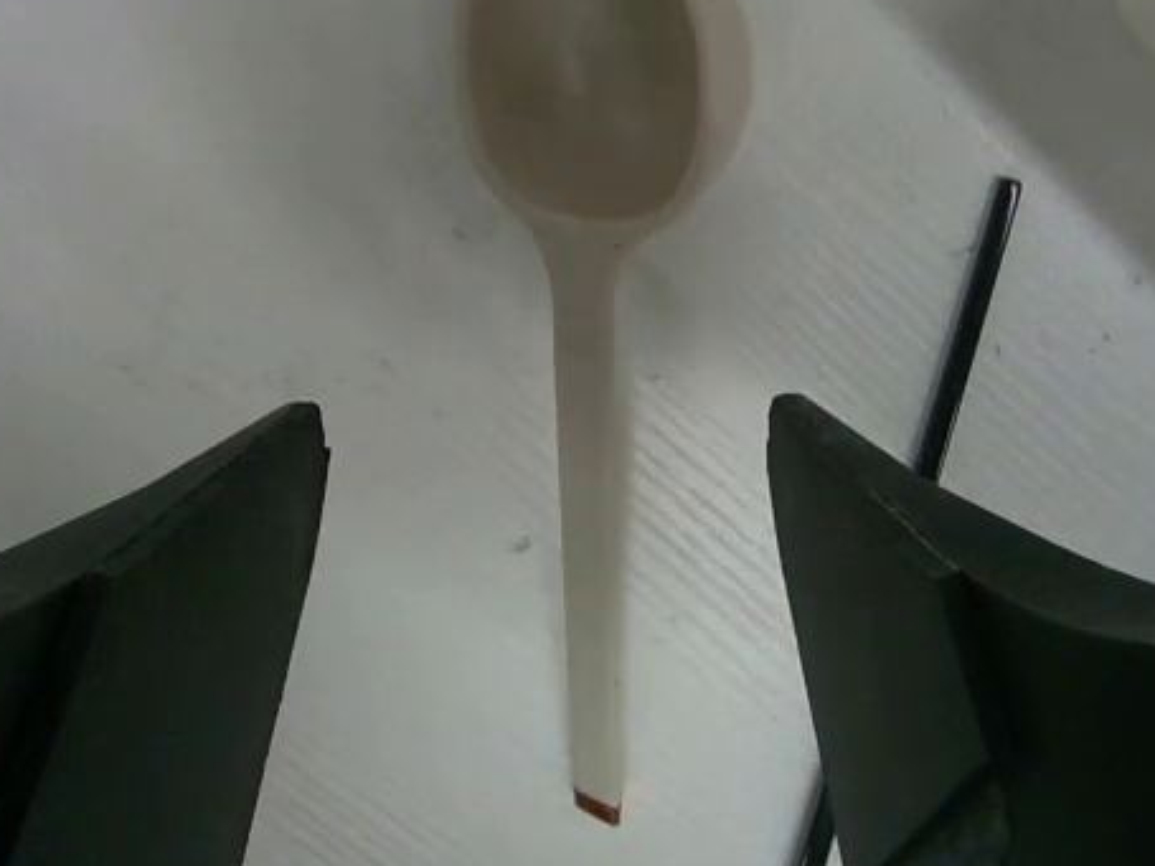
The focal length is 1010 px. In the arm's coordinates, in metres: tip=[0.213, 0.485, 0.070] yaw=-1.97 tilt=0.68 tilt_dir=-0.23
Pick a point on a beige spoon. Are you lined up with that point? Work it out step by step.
Beige spoon: at (590, 311)
Where the gripper would land if lowered vertically: (579, 352)
Offset right in the image ≈ 0.002 m
Offset up in the image ≈ 0.008 m
Image right, in the arm's axes = (cos(yaw), sin(yaw)) = (cos(-1.97), sin(-1.97)) = (-0.389, -0.921)
Image up, in the arm's axes = (-sin(yaw), cos(yaw)) = (0.921, -0.389)
Move = offset right * image right + offset up * image up = 0.002 * (-0.389, -0.921) + 0.008 * (0.921, -0.389) = (0.007, -0.005) m
Goal = tip + move = (0.213, 0.485) + (0.007, -0.005) = (0.220, 0.480) m
Distance to move = sqrt(0.007^2 + (-0.005)^2) = 0.009 m
Lined up (within 0.02 m)? 0.009 < 0.02, so yes
